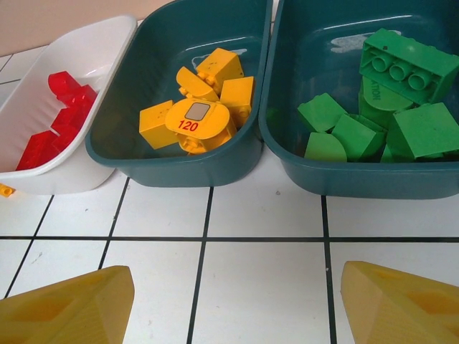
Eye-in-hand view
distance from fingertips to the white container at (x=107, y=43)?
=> 417 mm
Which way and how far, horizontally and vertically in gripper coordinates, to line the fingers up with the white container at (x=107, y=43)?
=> left: 177 mm, up: 62 mm
